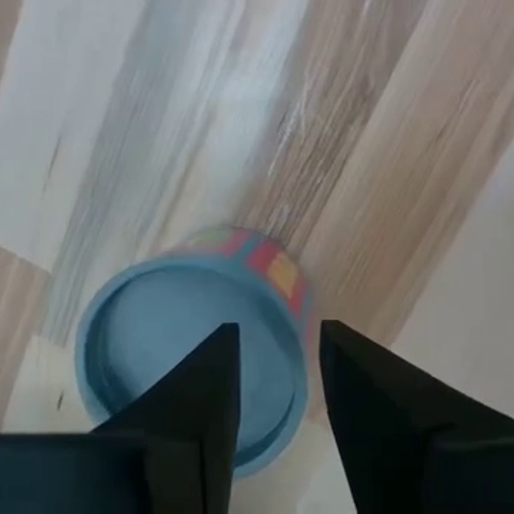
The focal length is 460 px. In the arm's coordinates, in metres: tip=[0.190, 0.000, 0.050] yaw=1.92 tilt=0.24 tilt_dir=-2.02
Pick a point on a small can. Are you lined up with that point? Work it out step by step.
Small can: at (226, 279)
Where the gripper would land: (281, 332)
Offset right in the image ≈ -0.013 m
Offset up in the image ≈ 0.013 m
Image right, in the arm's axes = (cos(yaw), sin(yaw)) = (cos(1.92), sin(1.92)) = (-0.342, 0.940)
Image up, in the arm's axes = (-sin(yaw), cos(yaw)) = (-0.940, -0.342)
Move = offset right × image right + offset up × image up = -0.013 × (-0.342, 0.940) + 0.013 × (-0.940, -0.342) = (-0.008, -0.017) m
New position = tip + move = (0.190, 0.000) + (-0.008, -0.017) = (0.182, -0.017) m
Length of the move = √((-0.008)² + (-0.017)²) = 0.019 m
Lined up (within 0.02 m)? 0.019 < 0.02, so yes
